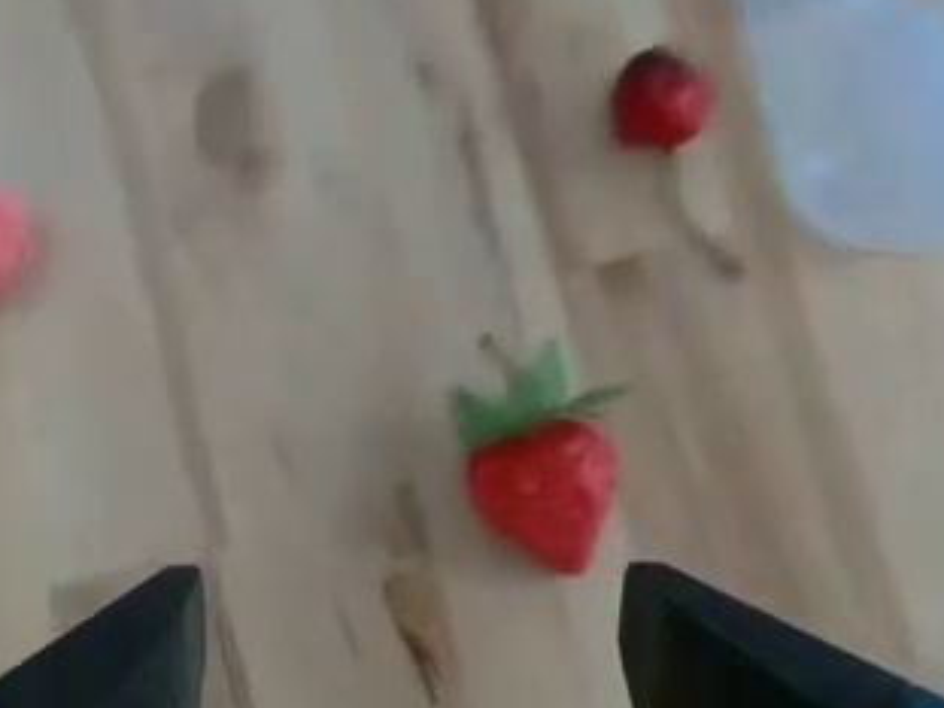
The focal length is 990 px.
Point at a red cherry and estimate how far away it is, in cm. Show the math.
Position in the image: (666, 95)
Edges: (620, 79), (701, 133)
Apparent span = sqrt((701 - 620)^2 + (133 - 79)^2) = 97 px
Real span ≈ 2.2 cm
Depth = focal length * real span / apparent span = 990 * 2.2 / 97 = 22.5 cm
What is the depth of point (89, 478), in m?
0.24
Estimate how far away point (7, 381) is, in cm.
24.1
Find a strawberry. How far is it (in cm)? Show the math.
Position in the image: (538, 451)
Edges: (470, 454), (618, 458)
Apparent span = sqrt((618 - 470)^2 + (458 - 454)^2) = 148 px
Real span ≈ 3.1 cm
Depth = focal length * real span / apparent span = 990 * 3.1 / 148 = 20.7 cm
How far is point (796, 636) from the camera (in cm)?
8.7
